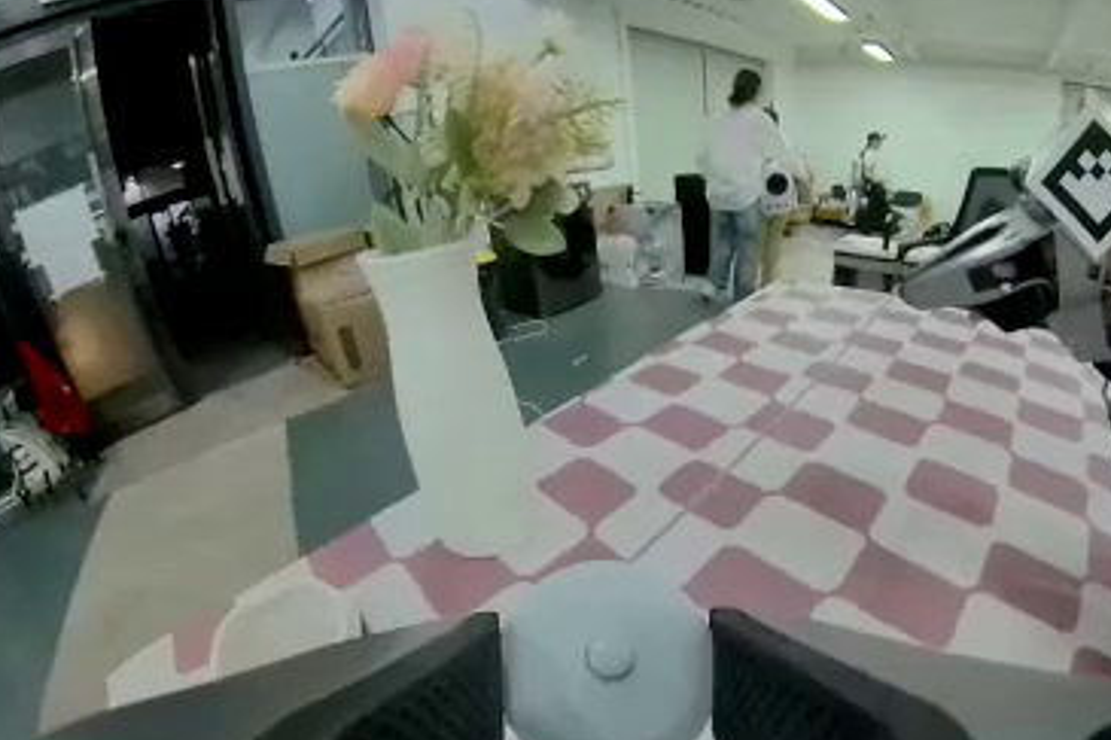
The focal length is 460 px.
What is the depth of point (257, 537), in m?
1.358
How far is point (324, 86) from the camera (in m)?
2.350
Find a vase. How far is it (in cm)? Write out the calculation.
Location: (455, 397)
Edges: (401, 412), (511, 386)
Size in the image = √((511 − 401)² + (412 − 386)²) = 113 px
Physical size ≈ 7.7 cm
Distance = focal length × physical size ÷ size in the image = 460 × 7.7 ÷ 113 = 31.3 cm
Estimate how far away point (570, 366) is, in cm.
241.5
